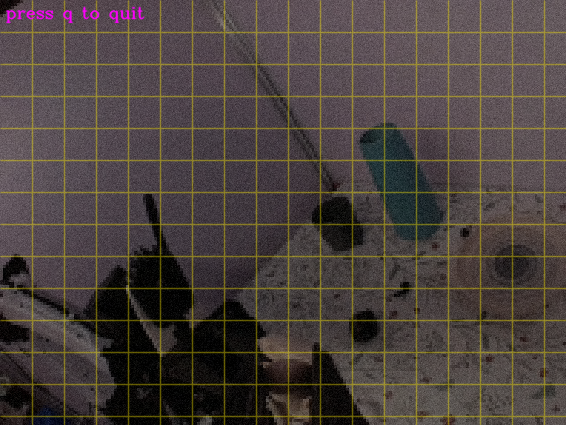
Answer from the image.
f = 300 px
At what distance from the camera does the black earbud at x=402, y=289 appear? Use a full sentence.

The depth at the black earbud at x=402, y=289 is 0.459 m.

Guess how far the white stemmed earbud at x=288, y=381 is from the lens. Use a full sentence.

The depth of the white stemmed earbud at x=288, y=381 is 0.077 m.

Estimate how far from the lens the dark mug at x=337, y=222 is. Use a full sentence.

Along the camera's viewing axis, the dark mug at x=337, y=222 is 0.583 m out.

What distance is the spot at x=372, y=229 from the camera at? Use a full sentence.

In this image, the depth of the spot at x=372, y=229 is roughly 0.636 m.

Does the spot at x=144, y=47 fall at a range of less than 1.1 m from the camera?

yes

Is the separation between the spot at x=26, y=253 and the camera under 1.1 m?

yes

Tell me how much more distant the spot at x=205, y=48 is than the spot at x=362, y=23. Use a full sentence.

Depth-wise, the spot at x=205, y=48 exceeds the spot at x=362, y=23 by 0.212 m.

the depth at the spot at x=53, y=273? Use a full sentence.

The spot at x=53, y=273 is at a depth of 0.543 m.

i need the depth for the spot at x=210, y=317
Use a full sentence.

The distance from the camera to the spot at x=210, y=317 comes out to 0.231 m.

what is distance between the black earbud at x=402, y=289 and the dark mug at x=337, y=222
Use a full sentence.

The dark mug at x=337, y=222 lies at a distance from the black earbud at x=402, y=289 of about 0.186 m.

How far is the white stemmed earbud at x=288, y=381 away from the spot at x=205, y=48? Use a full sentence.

The straight-line distance between the white stemmed earbud at x=288, y=381 and the spot at x=205, y=48 is 0.797 m.

